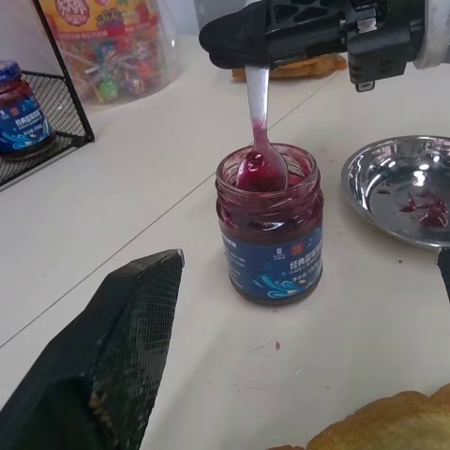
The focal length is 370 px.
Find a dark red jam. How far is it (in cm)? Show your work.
Location: (271, 229)
Edge pixels: (221, 231), (321, 218)
Span in pixels = √((321 − 221)² + (231 − 218)²) = 101 px
True span ≈ 5.3 cm
Depth = focal length × true span ÷ span in pixels = 370 × 5.3 ÷ 101 = 19.4 cm
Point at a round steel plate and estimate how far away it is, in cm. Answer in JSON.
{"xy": [433, 191], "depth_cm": 29.1}
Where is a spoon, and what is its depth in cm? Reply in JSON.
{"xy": [262, 172], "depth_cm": 19.0}
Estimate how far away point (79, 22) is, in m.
0.414
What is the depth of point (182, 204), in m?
0.302
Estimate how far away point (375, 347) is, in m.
0.196
